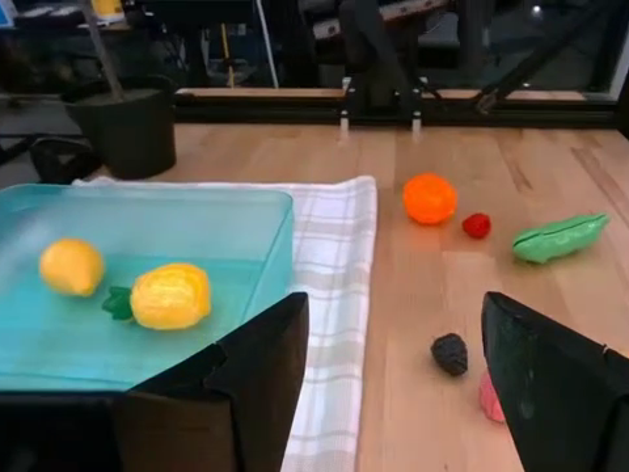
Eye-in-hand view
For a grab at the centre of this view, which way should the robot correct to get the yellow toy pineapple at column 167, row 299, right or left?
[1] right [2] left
2
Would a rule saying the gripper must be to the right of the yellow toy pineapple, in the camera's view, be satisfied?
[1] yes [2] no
1
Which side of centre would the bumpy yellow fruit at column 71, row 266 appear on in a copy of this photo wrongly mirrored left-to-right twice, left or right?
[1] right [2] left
2
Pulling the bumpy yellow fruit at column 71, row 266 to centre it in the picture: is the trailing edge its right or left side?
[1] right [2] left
2
